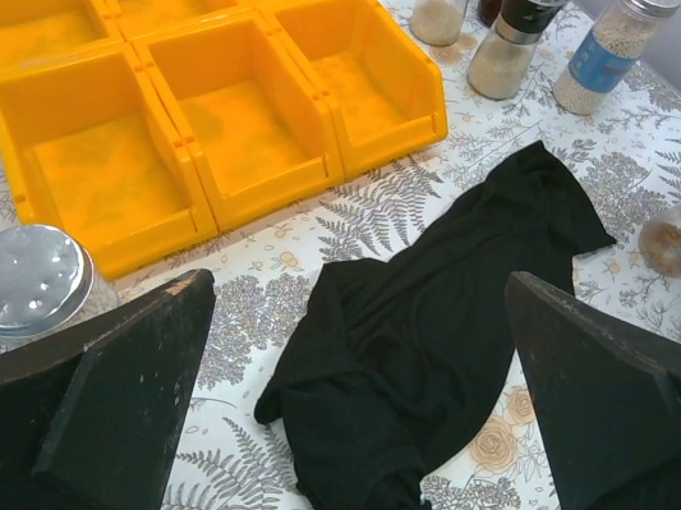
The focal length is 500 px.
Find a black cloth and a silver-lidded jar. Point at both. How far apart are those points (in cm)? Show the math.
Black cloth: pixel (390, 377), depth ≈ 37.0 cm
Silver-lidded jar: pixel (35, 283), depth ≈ 24.5 cm
Gap in the image plane ≈ 20.0 cm
Depth gap = 37.0 − 24.5 = 12.5 cm
Straight-line distance = √(gap in the image plane² + depth gap²) = √(20.0² + 12.5²) = 23.6 cm
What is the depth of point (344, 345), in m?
0.360
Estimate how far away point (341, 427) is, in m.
0.327
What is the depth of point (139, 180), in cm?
44.8
